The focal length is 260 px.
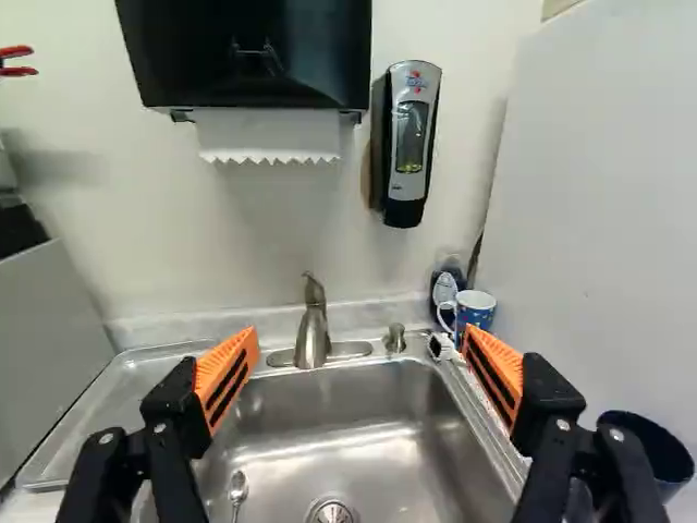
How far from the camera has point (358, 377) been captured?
0.620 m

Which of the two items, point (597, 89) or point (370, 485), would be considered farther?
point (370, 485)

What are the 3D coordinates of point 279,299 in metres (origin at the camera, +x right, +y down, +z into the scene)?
(-0.210, 0.071, 0.679)

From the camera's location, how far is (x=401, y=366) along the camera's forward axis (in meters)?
0.627

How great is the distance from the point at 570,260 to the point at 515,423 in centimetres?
40.2

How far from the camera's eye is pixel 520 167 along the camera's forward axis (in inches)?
19.66

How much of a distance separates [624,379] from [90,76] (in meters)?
0.967

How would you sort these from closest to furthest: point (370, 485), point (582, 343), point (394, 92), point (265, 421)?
point (582, 343), point (394, 92), point (370, 485), point (265, 421)

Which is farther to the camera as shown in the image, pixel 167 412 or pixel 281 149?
pixel 281 149

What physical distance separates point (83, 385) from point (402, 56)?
0.902 metres

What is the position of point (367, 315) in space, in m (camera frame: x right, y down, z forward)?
(0.022, 0.120, 0.714)

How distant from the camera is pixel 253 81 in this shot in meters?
0.315

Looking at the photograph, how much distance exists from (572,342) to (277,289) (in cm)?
61.3

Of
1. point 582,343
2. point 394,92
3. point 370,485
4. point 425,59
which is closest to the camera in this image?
point 582,343

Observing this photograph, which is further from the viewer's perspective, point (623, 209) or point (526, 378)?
point (623, 209)

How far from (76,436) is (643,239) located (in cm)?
91.6

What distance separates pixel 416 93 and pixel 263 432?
78.1 centimetres

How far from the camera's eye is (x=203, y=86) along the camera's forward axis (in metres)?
0.310

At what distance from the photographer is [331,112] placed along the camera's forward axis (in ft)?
1.230

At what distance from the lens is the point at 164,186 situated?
0.528 meters

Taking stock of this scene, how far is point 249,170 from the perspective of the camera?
543 millimetres

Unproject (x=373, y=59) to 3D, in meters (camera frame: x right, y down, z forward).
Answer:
(0.025, -0.401, 0.485)

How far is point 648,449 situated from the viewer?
33.1 cm
